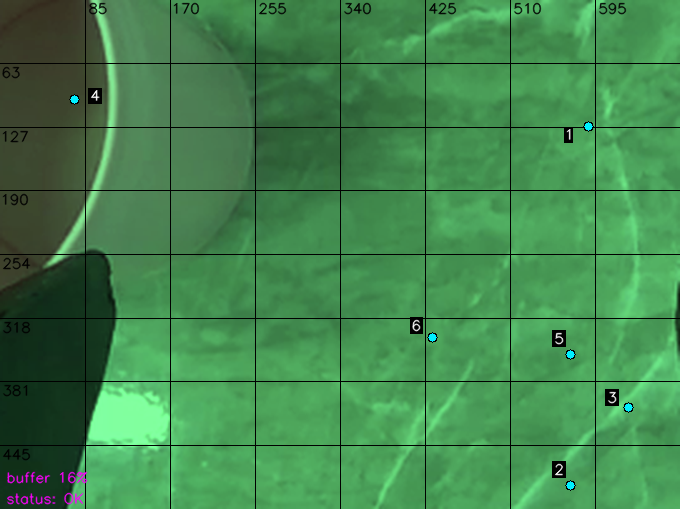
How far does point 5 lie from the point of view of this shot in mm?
356 mm from the camera.
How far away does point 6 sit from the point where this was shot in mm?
Around 360 mm.
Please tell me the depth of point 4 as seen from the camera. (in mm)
About 360 mm.
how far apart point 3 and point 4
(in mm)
I get 229 mm.
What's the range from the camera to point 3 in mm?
356 mm from the camera.
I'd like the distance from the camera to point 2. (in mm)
Depth: 360 mm.
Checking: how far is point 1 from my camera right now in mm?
Close to 349 mm.
